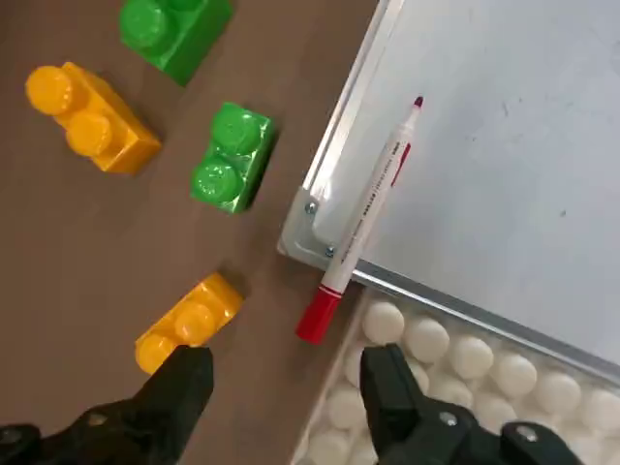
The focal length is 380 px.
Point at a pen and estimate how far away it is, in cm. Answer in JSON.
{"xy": [365, 220], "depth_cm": 22.4}
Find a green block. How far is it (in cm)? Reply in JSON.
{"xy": [230, 156], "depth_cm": 22.6}
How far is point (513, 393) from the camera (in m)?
0.243
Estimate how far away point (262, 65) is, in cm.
25.8
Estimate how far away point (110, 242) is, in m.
0.276
